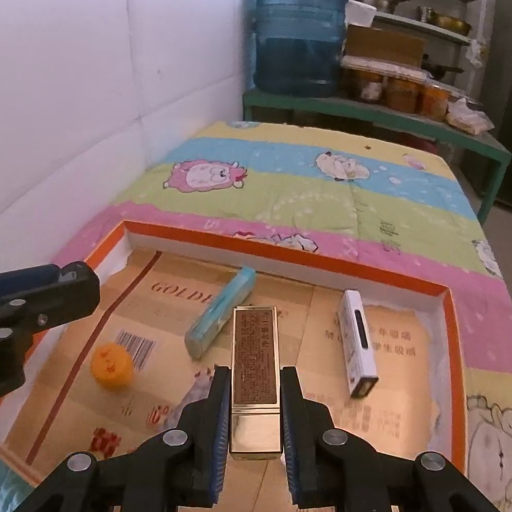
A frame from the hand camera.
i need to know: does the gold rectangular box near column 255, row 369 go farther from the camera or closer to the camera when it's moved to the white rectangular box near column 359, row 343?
Farther.
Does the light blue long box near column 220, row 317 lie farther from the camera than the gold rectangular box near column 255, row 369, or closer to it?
Farther.
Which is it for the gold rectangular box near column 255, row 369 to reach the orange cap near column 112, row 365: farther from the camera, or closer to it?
Farther.
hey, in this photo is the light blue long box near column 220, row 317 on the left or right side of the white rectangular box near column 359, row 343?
Left.
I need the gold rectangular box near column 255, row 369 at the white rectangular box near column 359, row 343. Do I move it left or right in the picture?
Right.
